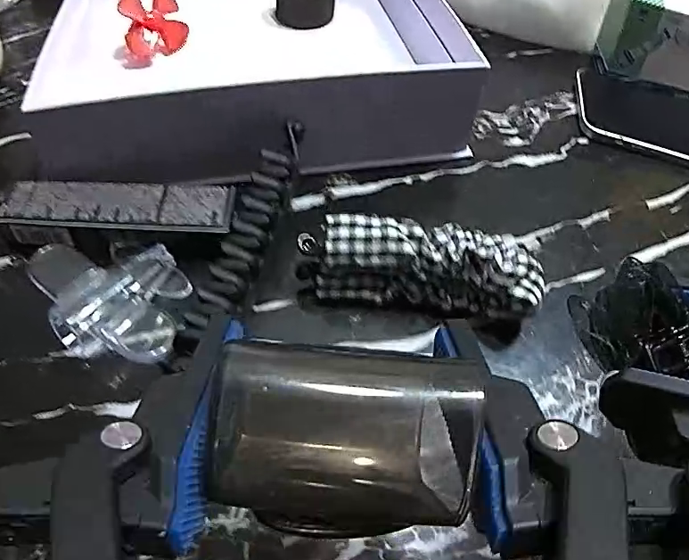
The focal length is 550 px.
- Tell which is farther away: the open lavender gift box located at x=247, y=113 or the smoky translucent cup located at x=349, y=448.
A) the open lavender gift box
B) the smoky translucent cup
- A
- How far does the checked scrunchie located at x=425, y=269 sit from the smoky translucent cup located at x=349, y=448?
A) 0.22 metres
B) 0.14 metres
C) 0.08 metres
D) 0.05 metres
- B
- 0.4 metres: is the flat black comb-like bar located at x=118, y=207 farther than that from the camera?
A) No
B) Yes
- A
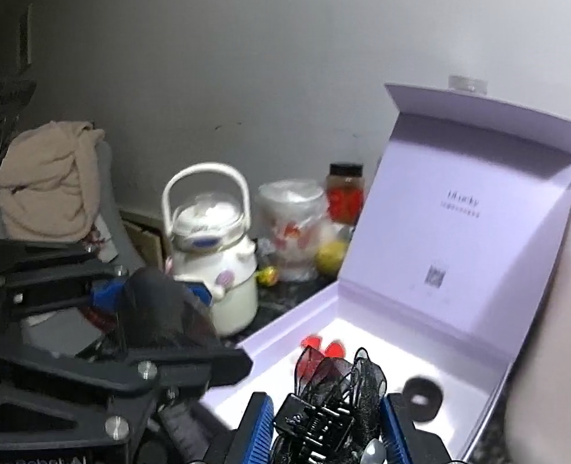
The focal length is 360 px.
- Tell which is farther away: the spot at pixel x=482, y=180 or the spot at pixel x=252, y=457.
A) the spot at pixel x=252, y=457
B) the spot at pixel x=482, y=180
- B
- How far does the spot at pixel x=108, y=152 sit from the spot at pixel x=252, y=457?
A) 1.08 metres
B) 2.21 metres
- A
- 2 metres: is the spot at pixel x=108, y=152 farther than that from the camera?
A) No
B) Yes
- A
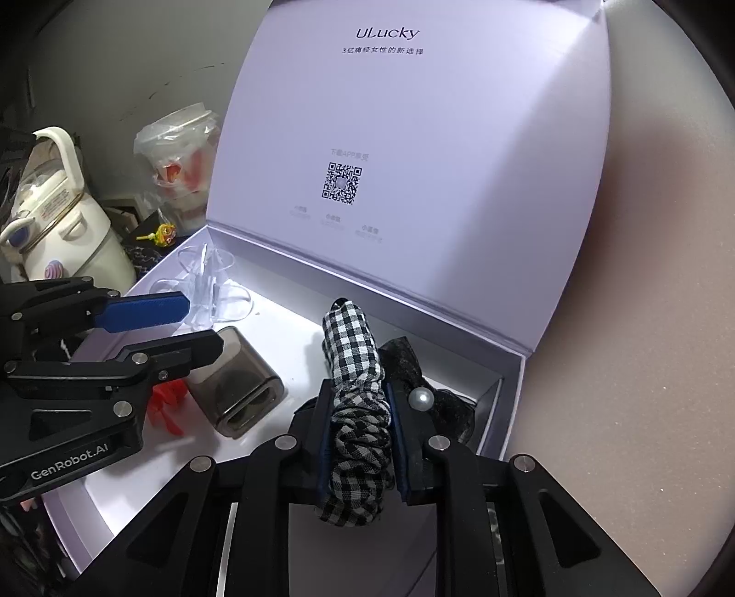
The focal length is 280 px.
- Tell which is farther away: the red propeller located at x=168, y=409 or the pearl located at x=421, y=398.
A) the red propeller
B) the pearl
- A
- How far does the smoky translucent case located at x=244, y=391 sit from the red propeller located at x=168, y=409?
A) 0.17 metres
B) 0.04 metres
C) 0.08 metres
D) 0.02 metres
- C
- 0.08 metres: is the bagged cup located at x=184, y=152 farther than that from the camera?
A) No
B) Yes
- B
